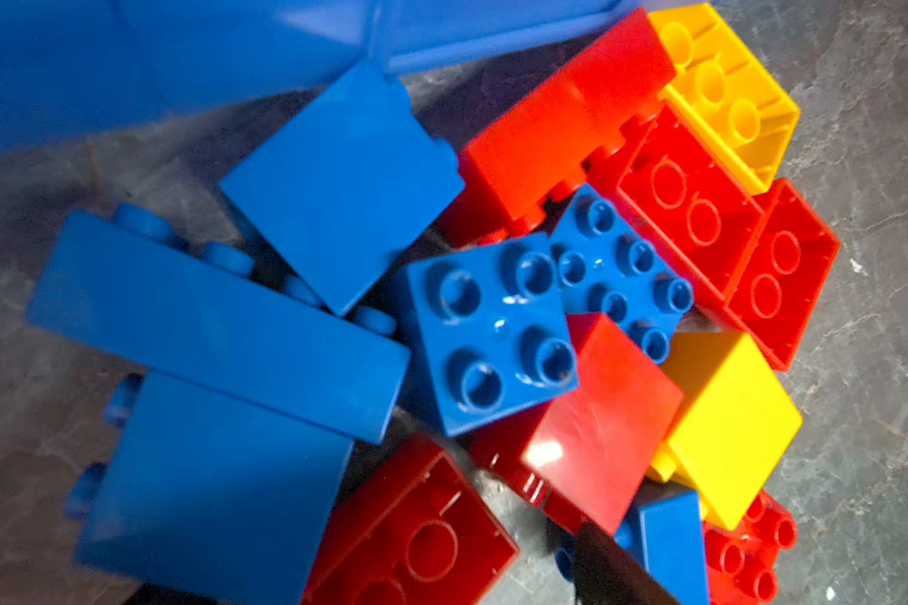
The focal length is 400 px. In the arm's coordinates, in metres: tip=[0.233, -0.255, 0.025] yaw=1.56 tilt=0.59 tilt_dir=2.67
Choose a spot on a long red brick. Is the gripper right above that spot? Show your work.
Long red brick: pixel (387, 569)
Going straight down, the gripper lands at: (397, 543)
Offset right in the image ≈ -0.004 m
Offset up in the image ≈ -0.003 m
Image right, in the arm's axes = (cos(yaw), sin(yaw)) = (cos(1.56), sin(1.56)) = (0.011, 1.000)
Image up, in the arm's axes = (-sin(yaw), cos(yaw)) = (-1.000, 0.011)
Move = offset right × image right + offset up × image up = -0.004 × (0.011, 1.000) + (-0.003) × (-1.000, 0.011) = (0.003, -0.004) m
New position = tip + move = (0.233, -0.255) + (0.003, -0.004) = (0.236, -0.259) m
Length of the move = √(0.003² + (-0.004)²) = 0.005 m
Lined up (within 0.02 m)? 0.005 < 0.02, so yes
